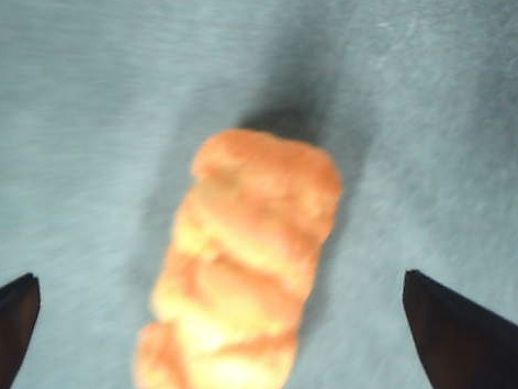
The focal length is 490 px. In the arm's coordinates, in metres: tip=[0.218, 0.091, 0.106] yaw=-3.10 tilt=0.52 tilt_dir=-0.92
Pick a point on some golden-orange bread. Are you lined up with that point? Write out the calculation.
Golden-orange bread: pixel (254, 219)
Spot straight below the gripper: (255, 268)
Offset right in the picture: about 0.000 m
Offset up in the picture: about 0.015 m
Picture right, in the arm's axes = (cos(yaw), sin(yaw)) = (cos(-3.10), sin(-3.10)) = (-0.999, -0.042)
Picture up, in the arm's axes = (-sin(yaw), cos(yaw)) = (0.042, -0.999)
Move = offset right * picture right + offset up * picture up = 0.000 * (-0.999, -0.042) + 0.015 * (0.042, -0.999) = (0.001, -0.015) m
Target = tip + move = (0.218, 0.091) + (0.001, -0.015) = (0.219, 0.076) m
Distance to move = sqrt(0.001^2 + (-0.015)^2) = 0.015 m
Lined up (within 0.02 m)? 0.015 < 0.02, so yes
